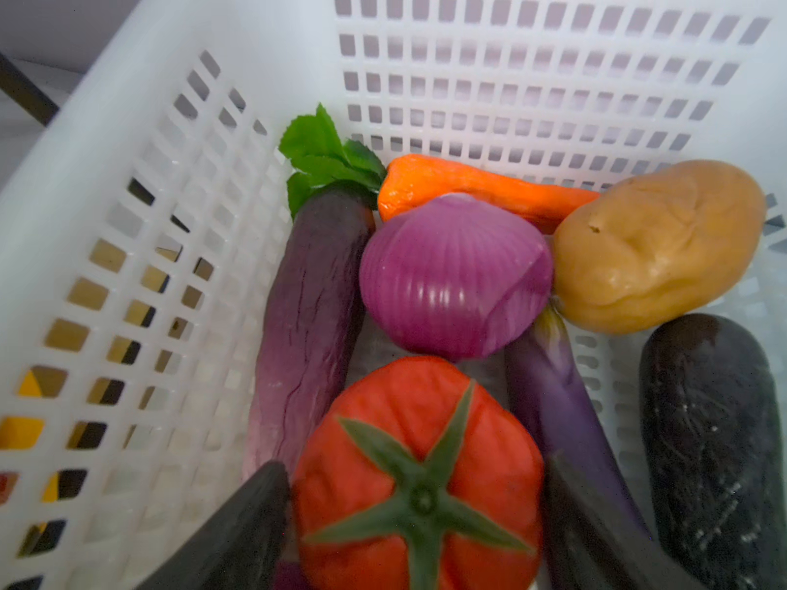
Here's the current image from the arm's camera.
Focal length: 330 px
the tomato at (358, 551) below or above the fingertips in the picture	Below
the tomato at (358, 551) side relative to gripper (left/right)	Left
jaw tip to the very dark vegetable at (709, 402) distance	11.0 cm
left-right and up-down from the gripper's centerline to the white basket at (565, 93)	Right 7.1 cm, then up 9.3 cm
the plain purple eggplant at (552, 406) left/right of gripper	Right
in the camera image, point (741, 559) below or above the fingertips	Below
